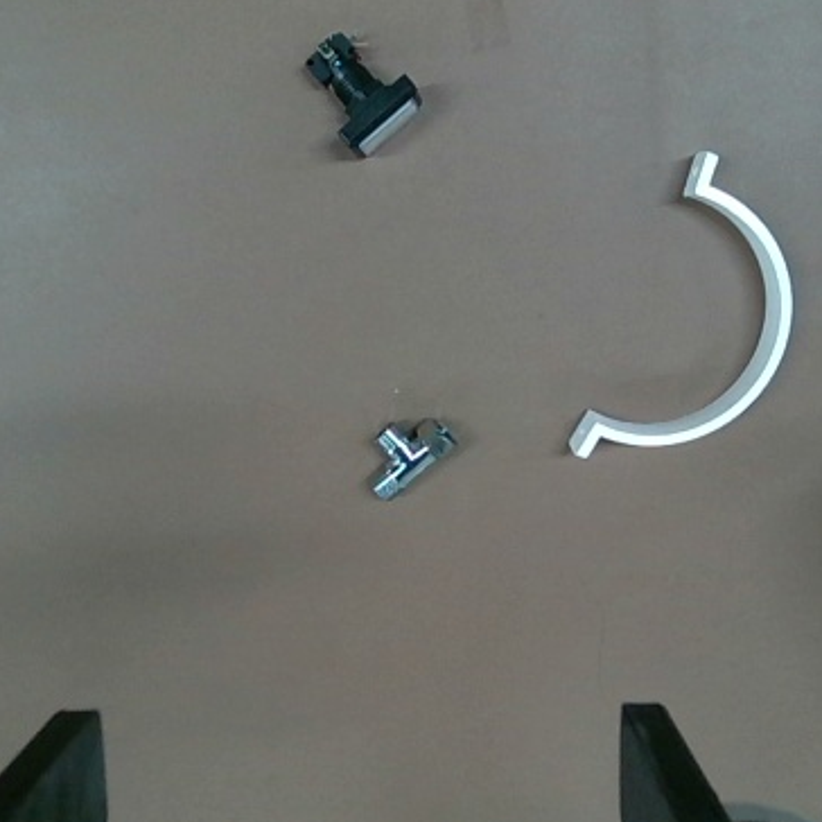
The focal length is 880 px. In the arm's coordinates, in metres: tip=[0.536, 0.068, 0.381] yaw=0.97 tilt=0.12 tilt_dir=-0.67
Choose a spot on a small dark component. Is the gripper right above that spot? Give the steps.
Small dark component: at (378, 109)
Where the gripper would land: (410, 368)
Error right in the picture: about -0.014 m
Error up in the picture: about 0.151 m
Picture right, in the arm's axes = (cos(yaw), sin(yaw)) = (cos(0.97), sin(0.97)) = (0.565, 0.825)
Picture up, in the arm's axes = (-sin(yaw), cos(yaw)) = (-0.825, 0.565)
Move = error right * picture right + error up * picture up = -0.014 * (0.565, 0.825) + 0.151 * (-0.825, 0.565) = (-0.132, 0.074) m
Goal = tip + move = (0.536, 0.068) + (-0.132, 0.074) = (0.404, 0.142) m
Length of the move = sqrt((-0.132)^2 + 0.074^2) = 0.151 m
Lined up (within 0.02 m)? 0.151 >= 0.02, so no
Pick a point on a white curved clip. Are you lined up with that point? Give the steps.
White curved clip: at (744, 391)
Where the gripper would land: (410, 368)
Error right in the picture: about 0.202 m
Error up in the picture: about -0.015 m
Picture right, in the arm's axes = (cos(yaw), sin(yaw)) = (cos(0.97), sin(0.97)) = (0.565, 0.825)
Picture up, in the arm's axes = (-sin(yaw), cos(yaw)) = (-0.825, 0.565)
Move = error right * picture right + error up * picture up = 0.202 * (0.565, 0.825) + (-0.015) * (-0.825, 0.565) = (0.127, 0.158) m
Goal = tip + move = (0.536, 0.068) + (0.127, 0.158) = (0.663, 0.226) m
Length of the move = sqrt(0.127^2 + 0.158^2) = 0.203 m
Lined up (within 0.02 m)? 0.203 >= 0.02, so no
